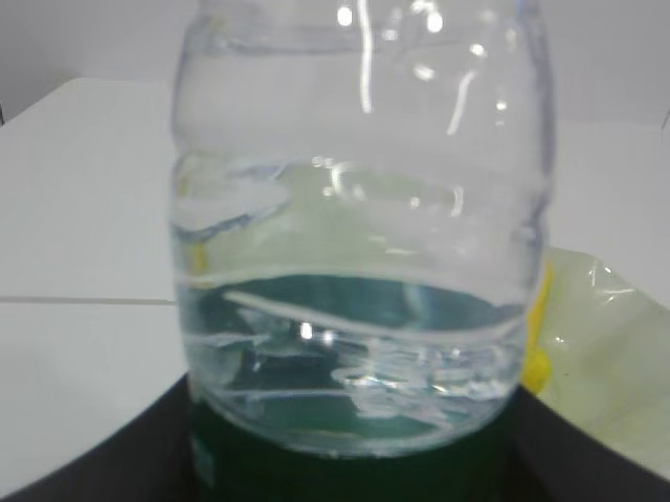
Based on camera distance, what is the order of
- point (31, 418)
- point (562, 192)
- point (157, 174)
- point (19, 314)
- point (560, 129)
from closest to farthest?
1. point (31, 418)
2. point (19, 314)
3. point (157, 174)
4. point (562, 192)
5. point (560, 129)

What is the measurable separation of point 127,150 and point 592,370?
0.536 meters

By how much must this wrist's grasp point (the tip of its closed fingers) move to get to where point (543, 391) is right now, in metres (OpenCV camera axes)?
(0.131, 0.069, 0.210)

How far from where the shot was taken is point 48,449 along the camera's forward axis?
0.257m

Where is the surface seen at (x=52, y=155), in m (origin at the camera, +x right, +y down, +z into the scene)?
(-0.317, -0.088, 0.582)

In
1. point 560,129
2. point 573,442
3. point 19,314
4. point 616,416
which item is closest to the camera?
point 573,442

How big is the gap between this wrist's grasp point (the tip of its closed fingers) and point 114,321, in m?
0.273

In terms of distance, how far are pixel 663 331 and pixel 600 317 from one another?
39mm

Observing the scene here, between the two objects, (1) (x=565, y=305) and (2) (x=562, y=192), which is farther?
(2) (x=562, y=192)

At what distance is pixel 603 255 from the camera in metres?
0.517

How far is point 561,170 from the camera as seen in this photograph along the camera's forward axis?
2.417 feet

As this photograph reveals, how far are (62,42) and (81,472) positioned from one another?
88.6 cm

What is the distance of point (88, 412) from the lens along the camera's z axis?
27.9cm

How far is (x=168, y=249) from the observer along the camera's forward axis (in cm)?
43.7

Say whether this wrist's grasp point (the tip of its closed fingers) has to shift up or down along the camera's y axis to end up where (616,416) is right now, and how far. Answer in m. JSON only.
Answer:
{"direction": "down", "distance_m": 0.075}

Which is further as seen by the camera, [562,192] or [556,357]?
[562,192]

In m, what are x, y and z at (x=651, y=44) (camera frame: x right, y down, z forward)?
(0.550, -0.330, 0.901)

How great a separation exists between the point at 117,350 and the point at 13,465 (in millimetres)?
87

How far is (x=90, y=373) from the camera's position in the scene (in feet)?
0.996

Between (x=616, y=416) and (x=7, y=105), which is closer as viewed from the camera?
(x=616, y=416)

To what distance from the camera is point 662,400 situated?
0.287m

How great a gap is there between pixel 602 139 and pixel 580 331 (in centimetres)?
66.9

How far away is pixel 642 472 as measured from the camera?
0.067 metres

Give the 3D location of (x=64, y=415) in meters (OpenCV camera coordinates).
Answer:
(-0.144, 0.096, 0.276)

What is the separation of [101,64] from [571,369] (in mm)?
792

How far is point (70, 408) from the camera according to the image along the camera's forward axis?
0.280m

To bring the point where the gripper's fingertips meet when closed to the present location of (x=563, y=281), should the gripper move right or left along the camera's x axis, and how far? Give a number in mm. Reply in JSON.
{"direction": "right", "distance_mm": 163}
